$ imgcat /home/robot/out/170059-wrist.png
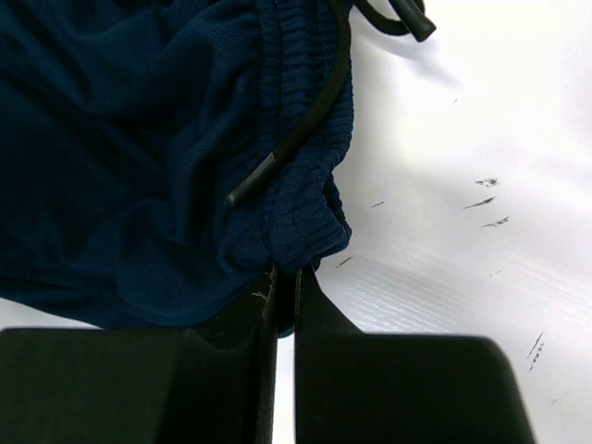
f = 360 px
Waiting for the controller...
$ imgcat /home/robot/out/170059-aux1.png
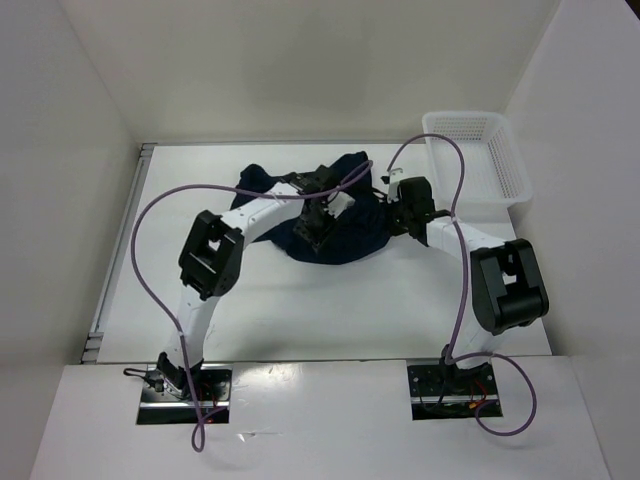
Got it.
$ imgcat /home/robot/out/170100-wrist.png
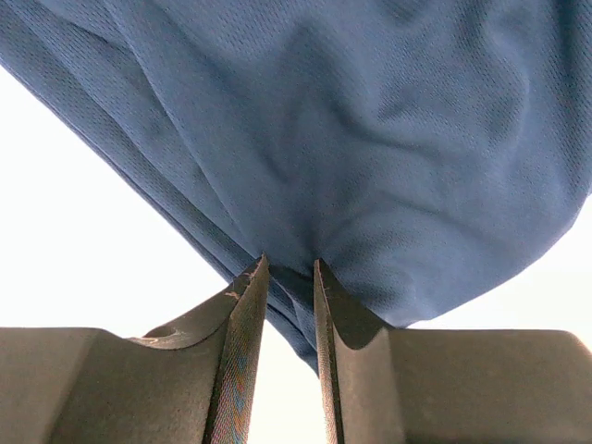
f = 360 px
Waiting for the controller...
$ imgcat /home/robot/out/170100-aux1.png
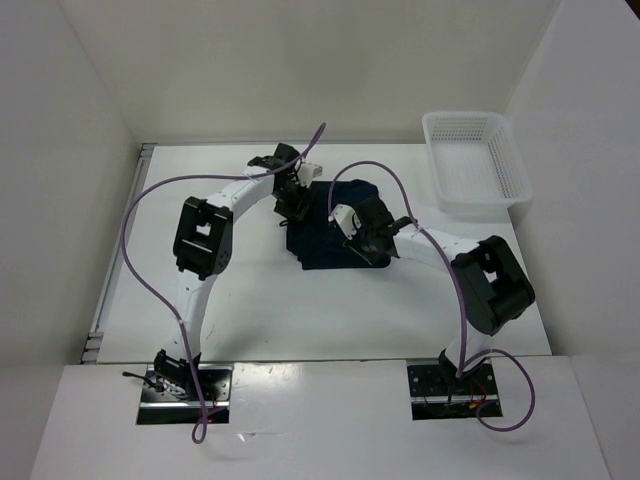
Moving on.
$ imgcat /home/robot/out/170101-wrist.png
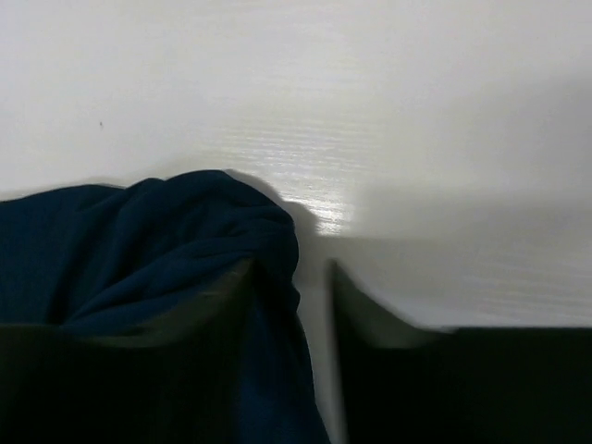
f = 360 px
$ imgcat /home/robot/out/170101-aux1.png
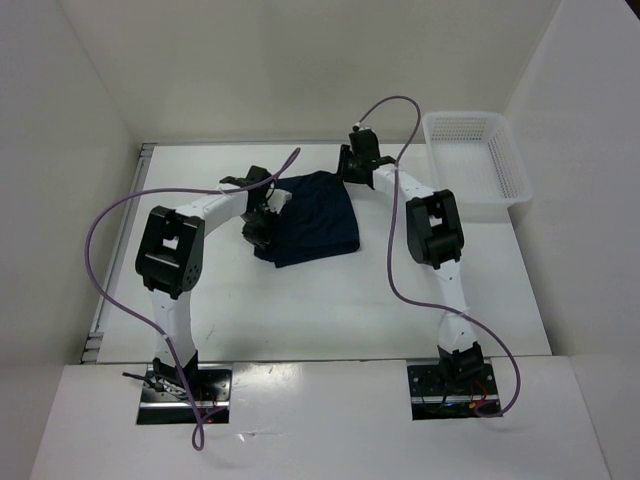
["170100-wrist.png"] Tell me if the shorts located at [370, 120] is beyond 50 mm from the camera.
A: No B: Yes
B

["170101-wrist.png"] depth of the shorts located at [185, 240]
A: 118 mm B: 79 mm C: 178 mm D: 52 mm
C

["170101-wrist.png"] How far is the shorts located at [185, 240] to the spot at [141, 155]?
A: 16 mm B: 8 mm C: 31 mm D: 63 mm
D

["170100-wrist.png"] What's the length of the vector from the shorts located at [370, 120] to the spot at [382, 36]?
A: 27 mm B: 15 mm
A

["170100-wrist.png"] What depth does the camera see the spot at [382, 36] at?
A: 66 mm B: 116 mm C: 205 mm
B

